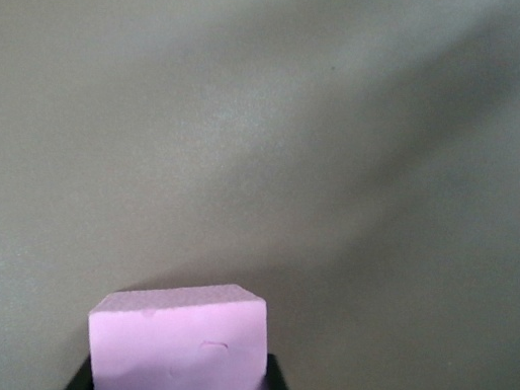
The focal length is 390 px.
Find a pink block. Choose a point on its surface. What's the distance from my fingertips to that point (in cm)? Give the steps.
Where the fingertips would meet: at (182, 382), depth: about 16.4 cm
Pink block: at (180, 354), depth: about 13.2 cm
Forward = object depth - fingertip depth = 13.2 - 16.4 = -3.2 cm
Right of the fingertips: about 0.1 cm
Down from the fingertips: about -2.2 cm
Straight-line distance = sqrt(forward^2 + right^2 + down^2) = sqrt((-3.2)^2 + 0.1^2 + (-2.2)^2) = 3.9 cm
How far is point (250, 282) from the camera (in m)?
0.192
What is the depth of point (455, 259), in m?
0.205
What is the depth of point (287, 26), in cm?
19.8
